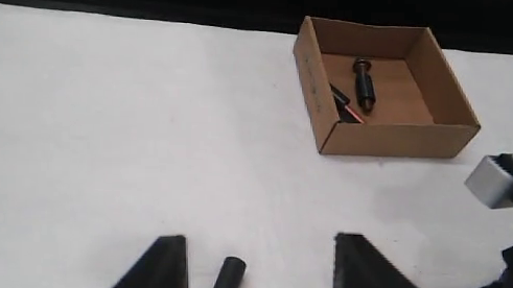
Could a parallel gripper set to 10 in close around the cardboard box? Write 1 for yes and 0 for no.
1
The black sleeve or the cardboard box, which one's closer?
the black sleeve
